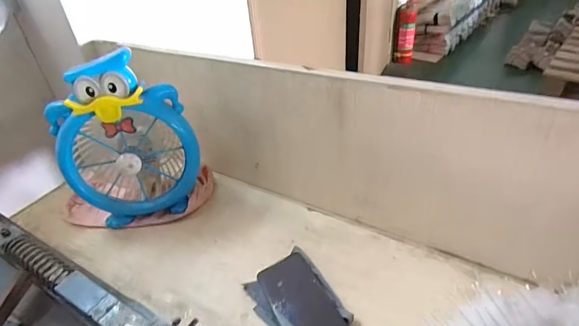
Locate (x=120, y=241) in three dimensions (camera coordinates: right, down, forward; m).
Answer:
(-0.309, 0.143, 0.682)

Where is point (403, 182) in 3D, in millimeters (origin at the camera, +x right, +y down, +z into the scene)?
(176, 29, 573)

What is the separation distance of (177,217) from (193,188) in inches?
2.42

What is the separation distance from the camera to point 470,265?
562mm

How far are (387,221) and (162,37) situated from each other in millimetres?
944

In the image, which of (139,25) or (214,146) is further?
(139,25)

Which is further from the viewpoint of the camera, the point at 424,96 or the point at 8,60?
the point at 8,60

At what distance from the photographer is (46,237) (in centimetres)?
72.4

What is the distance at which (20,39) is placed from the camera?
927 millimetres

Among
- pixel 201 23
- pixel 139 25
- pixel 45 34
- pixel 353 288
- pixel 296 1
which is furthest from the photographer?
pixel 296 1

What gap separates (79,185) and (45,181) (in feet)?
2.38

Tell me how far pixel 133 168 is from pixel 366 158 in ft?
1.27

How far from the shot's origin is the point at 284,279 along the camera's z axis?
0.55 meters

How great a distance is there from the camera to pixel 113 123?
1.985 feet

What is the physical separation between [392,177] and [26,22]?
0.93 metres

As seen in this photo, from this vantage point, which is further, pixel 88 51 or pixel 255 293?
pixel 88 51

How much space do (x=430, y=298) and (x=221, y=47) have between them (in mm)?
1285

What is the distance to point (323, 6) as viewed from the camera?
2.29m

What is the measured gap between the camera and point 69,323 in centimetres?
57.3

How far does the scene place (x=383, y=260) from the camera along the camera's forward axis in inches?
23.32

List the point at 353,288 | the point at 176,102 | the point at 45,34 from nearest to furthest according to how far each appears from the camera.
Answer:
1. the point at 353,288
2. the point at 176,102
3. the point at 45,34

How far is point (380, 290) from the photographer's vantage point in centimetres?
55.0

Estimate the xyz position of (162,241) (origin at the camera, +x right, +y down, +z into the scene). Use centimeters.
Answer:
(-23.0, 14.2, 67.4)
